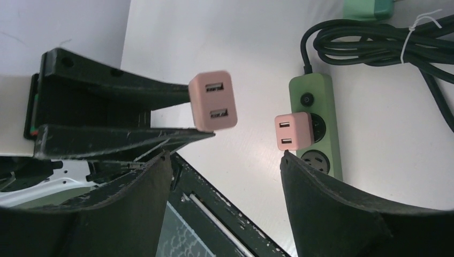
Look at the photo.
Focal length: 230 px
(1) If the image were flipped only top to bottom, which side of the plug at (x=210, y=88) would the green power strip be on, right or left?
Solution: right
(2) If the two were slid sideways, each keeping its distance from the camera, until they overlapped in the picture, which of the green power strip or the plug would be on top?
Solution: the plug
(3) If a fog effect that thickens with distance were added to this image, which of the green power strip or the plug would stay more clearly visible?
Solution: the plug
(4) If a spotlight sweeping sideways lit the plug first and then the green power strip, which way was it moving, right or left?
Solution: right
